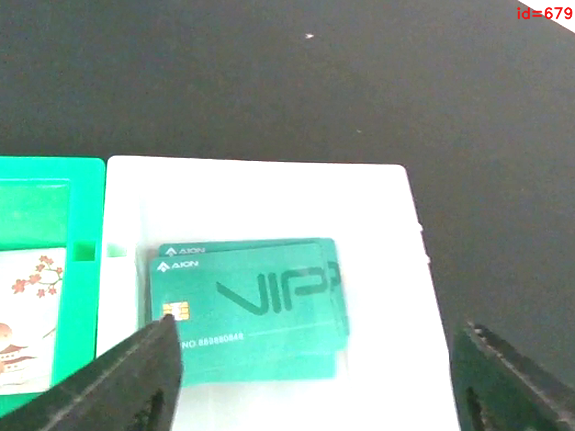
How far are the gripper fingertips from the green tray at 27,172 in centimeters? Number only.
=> 11.6
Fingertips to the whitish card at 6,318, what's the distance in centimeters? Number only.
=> 15.5
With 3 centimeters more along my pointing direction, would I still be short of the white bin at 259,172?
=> Yes.
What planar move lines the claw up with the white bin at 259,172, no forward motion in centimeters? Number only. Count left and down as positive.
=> (2.3, -0.6)
